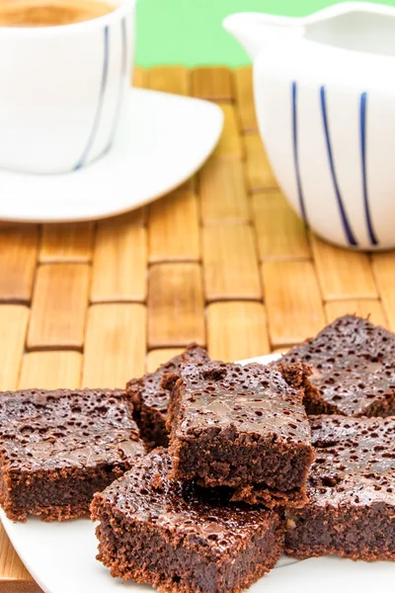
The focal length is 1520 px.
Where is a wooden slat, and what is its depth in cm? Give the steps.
Pixel: (59, 306)
Opposite edges: (50, 347), (68, 264)
Apparent span = √((68 - 50)² + (347 - 264)²) = 85 px
Real span ≈ 2.9 cm
Depth = focal length · real span / apparent span = 1520 · 2.9 / 85 = 51.9 cm
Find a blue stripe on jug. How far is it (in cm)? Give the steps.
Pixel: (332, 169)
Opposite edges: (320, 88), (350, 244)
Apparent span = √((350 - 320)² + (244 - 88)²) = 159 px
Real span ≈ 5.6 cm
Depth = focal length · real span / apparent span = 1520 · 5.6 / 159 = 53.5 cm
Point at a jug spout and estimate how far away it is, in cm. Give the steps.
Pixel: (260, 30)
Opposite edges: (225, 30), (302, 28)
Apparent span = √((302 - 225)² + (30 - 28)²) = 77 px
Real span ≈ 2.7 cm
Depth = focal length · real span / apparent span = 1520 · 2.7 / 77 = 53.3 cm
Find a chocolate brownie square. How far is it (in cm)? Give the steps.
Pixel: (242, 430)
Opposite edges: (180, 377), (305, 484)
Apparent span = √((305 - 180)² + (484 - 377)²) = 165 px
Real span ≈ 4.4 cm
Depth = focal length · real span / apparent span = 1520 · 4.4 / 165 = 40.5 cm
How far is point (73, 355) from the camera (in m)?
0.495
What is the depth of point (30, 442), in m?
0.419
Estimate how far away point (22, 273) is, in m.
0.532
